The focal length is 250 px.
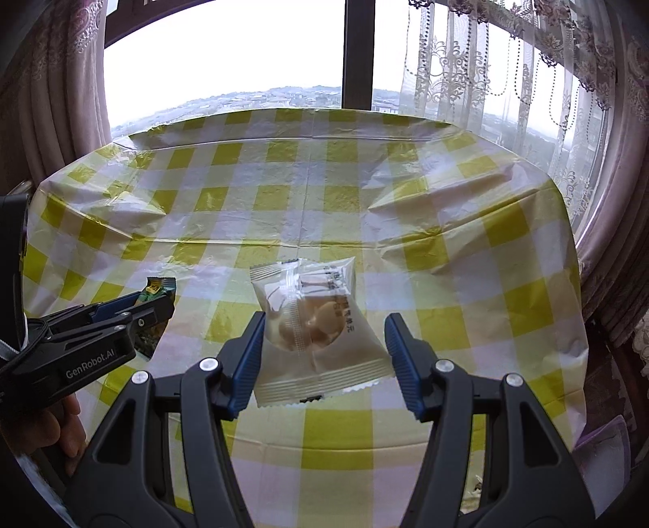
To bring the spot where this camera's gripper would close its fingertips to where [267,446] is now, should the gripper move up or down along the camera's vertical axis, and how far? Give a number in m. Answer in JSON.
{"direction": "down", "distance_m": 0.118}

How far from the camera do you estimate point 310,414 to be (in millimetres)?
176

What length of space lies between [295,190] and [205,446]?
388mm

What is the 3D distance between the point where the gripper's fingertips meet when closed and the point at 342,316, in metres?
0.02

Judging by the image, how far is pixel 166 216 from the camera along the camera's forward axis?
0.38 metres

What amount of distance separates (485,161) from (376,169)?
0.19 meters

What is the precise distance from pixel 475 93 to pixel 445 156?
1.063ft

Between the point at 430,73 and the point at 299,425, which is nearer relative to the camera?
the point at 299,425

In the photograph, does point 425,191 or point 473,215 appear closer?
point 473,215

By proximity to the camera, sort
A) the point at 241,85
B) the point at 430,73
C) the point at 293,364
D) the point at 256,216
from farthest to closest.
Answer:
the point at 241,85, the point at 430,73, the point at 256,216, the point at 293,364

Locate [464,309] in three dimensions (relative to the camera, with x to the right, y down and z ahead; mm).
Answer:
(158, 65, 254)

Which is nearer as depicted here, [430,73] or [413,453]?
[413,453]

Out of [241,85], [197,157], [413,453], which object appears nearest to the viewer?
[413,453]

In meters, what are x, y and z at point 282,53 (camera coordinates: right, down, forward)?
(-0.126, -0.555, 0.523)

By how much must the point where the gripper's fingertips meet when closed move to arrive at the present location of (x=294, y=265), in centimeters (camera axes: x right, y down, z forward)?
(-2.0, -3.0, 0.7)

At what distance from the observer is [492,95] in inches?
18.04

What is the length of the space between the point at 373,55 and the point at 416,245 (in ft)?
1.77

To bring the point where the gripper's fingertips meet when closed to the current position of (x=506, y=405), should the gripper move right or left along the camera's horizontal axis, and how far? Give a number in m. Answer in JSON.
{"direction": "right", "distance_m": 0.054}

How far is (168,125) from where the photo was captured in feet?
1.50

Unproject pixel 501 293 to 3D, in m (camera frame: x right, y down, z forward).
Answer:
(0.203, 0.047, 0.238)

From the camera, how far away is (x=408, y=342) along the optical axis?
9.3 centimetres

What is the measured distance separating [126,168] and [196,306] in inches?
15.98

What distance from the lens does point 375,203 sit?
381 mm

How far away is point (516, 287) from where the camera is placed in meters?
0.23

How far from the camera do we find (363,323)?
4.28 inches

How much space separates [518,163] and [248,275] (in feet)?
1.31

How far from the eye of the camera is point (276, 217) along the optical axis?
0.37 meters
